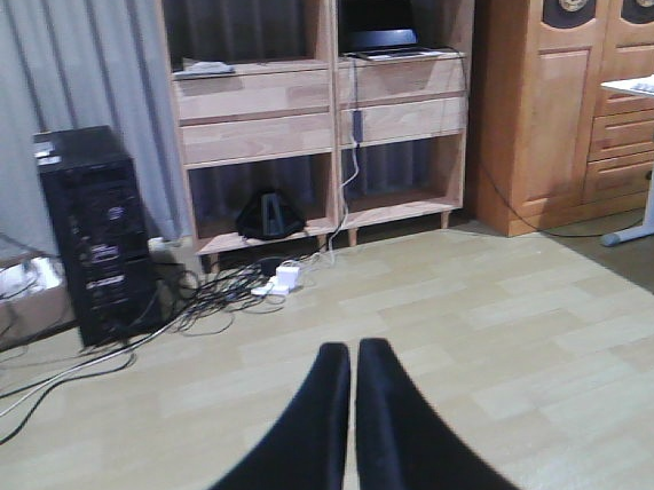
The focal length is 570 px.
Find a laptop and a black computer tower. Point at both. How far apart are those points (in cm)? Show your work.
Laptop: at (380, 24), depth ≈ 228.0 cm
Black computer tower: at (85, 165), depth ≈ 160.1 cm
Offset across the image ≈ 108.0 cm
Depth offset = 228.0 − 160.1 = 67.9 cm
Distance = √(offset across the image² + depth offset²) = √(108.0² + 67.9²) = 127.6 cm
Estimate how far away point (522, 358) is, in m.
1.67
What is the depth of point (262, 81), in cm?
200.8
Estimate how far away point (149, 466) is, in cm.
134.3
